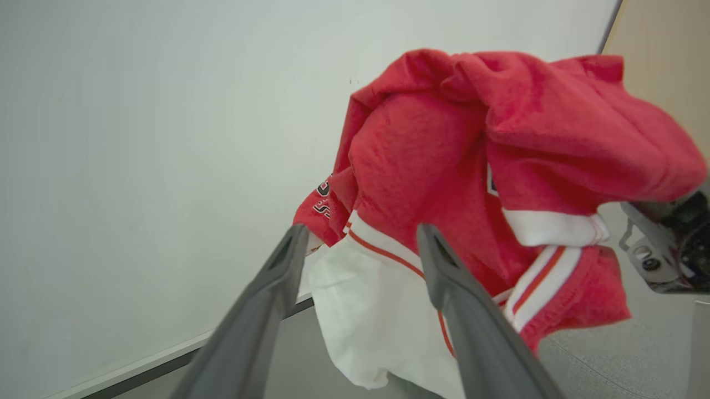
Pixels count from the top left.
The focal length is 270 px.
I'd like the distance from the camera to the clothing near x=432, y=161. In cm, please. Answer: 13.6 cm
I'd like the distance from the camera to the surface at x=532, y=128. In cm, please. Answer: 10.5 cm
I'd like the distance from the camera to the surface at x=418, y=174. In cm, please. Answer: 13.9 cm
